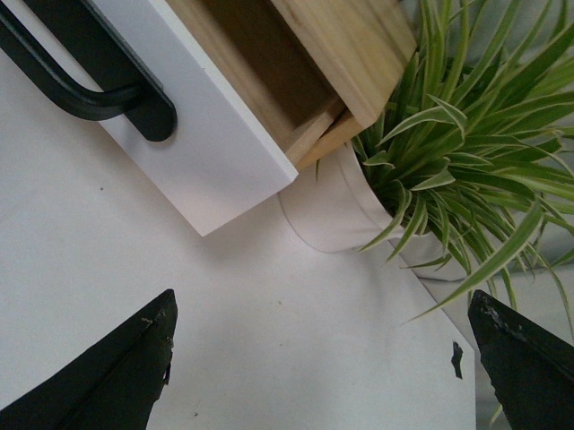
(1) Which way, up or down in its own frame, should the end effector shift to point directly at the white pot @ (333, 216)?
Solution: The gripper should go down.
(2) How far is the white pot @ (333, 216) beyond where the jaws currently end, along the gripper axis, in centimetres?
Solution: 27.7cm in the pointing direction.
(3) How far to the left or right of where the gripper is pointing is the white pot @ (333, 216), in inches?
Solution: Probably 1.7in right.
